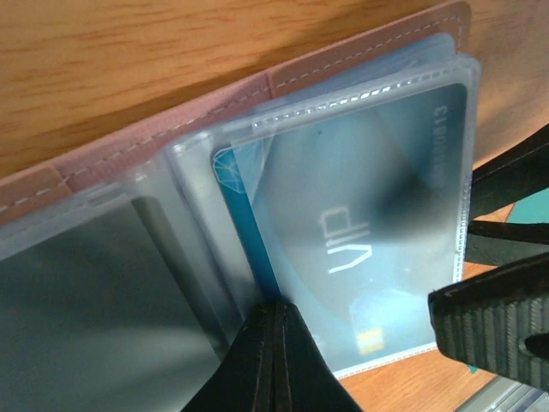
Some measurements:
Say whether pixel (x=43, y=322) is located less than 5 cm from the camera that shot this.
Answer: no
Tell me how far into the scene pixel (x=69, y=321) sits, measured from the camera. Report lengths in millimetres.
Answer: 69 mm
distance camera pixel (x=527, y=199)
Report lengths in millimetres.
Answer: 154 mm
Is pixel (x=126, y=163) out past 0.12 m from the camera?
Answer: no
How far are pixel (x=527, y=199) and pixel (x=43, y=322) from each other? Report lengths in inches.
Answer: 7.4 in
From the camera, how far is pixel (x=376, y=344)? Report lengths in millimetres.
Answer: 110 mm
